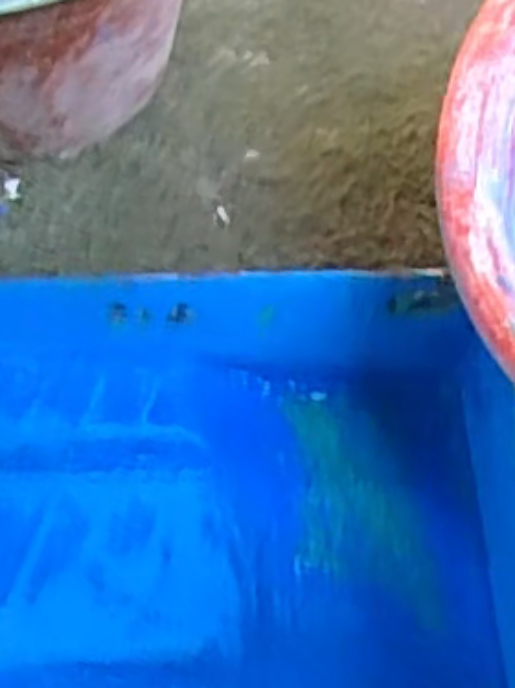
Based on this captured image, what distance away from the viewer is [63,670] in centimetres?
43.0

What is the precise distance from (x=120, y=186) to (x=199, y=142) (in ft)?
0.159

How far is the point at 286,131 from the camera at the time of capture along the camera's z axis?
0.587 metres

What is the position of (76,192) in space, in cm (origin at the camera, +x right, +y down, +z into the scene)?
(-8.8, -7.4, 56.1)

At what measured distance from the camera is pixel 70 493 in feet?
1.512

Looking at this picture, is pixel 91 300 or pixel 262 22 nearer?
pixel 91 300

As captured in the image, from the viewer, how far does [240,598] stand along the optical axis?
1.491 feet

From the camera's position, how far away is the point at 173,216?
21.97 inches

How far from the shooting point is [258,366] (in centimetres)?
49.9

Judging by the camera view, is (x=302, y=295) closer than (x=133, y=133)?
Yes

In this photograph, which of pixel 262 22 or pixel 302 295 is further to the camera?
pixel 262 22

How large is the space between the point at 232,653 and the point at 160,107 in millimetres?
281

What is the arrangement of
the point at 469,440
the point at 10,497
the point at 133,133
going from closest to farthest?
the point at 10,497
the point at 469,440
the point at 133,133

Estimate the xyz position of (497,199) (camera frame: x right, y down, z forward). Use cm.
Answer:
(8.7, -5.3, 42.5)

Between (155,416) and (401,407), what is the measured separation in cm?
10.6

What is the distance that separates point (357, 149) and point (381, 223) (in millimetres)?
43

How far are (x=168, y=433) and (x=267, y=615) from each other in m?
0.080

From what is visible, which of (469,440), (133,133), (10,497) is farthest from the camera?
(133,133)

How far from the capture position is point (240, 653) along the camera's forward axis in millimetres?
444

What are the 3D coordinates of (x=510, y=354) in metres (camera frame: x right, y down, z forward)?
(0.082, 0.003, 0.387)

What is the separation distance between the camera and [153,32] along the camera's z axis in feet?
1.709

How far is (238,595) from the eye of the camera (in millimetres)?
455

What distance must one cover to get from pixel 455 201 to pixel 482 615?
168 millimetres
